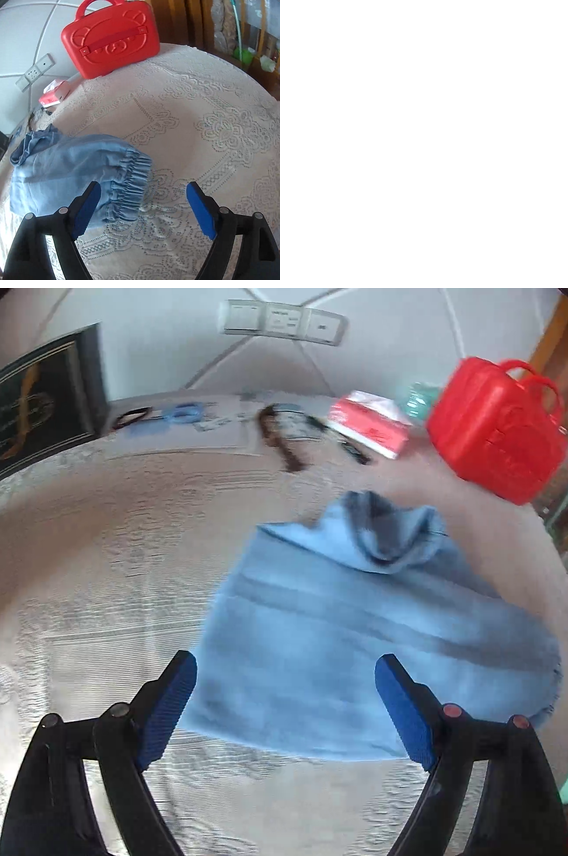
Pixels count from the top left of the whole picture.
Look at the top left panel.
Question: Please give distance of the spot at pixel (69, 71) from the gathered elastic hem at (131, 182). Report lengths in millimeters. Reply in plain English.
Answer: The distance of the spot at pixel (69, 71) from the gathered elastic hem at (131, 182) is about 731 mm.

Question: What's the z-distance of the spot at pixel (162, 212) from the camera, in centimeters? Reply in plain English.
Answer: The spot at pixel (162, 212) appears at a camera distance of 17.3 cm.

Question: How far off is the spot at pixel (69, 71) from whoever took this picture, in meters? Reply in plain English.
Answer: The spot at pixel (69, 71) has a depth from the camera of 0.602 m.

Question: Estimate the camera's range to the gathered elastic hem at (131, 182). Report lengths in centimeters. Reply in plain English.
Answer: The gathered elastic hem at (131, 182) is at a depth of 17.5 cm.

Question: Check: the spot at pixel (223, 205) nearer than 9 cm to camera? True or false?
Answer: False.

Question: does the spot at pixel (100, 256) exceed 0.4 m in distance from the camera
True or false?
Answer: False.

